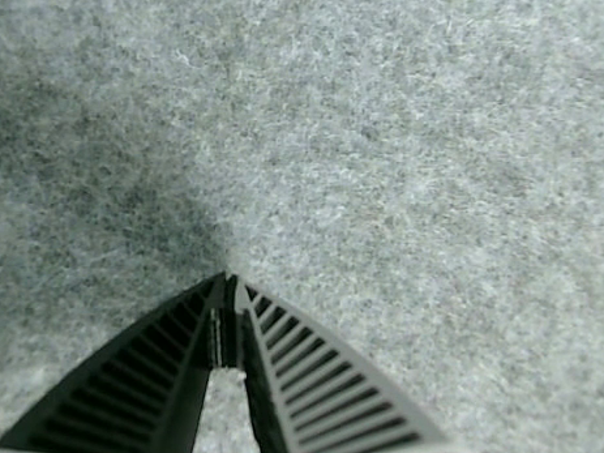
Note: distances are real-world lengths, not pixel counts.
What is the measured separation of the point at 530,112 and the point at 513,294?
4.7cm

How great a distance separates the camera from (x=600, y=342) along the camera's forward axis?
163mm

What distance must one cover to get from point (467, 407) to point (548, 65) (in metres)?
0.090

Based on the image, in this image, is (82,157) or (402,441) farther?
(82,157)

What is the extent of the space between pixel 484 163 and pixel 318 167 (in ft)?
0.140

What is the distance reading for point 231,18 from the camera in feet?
0.452

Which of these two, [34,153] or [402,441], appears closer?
[402,441]

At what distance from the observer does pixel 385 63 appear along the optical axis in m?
0.148

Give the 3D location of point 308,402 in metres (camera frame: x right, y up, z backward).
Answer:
(0.001, -0.027, -0.092)

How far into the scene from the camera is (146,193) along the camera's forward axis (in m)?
0.134

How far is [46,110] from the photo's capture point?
127mm

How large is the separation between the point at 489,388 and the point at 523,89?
0.077 metres

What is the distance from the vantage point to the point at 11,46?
0.125 meters

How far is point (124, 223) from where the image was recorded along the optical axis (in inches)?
5.29

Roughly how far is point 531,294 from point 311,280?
5.7 cm

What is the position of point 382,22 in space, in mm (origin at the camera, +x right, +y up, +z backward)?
(20, 50, -147)

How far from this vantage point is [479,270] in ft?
0.513

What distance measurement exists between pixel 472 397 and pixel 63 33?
0.435 ft

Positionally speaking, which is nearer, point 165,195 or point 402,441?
point 402,441

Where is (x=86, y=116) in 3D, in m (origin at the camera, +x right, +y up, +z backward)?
(-0.049, 0.025, -0.129)

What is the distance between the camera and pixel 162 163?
0.135 m
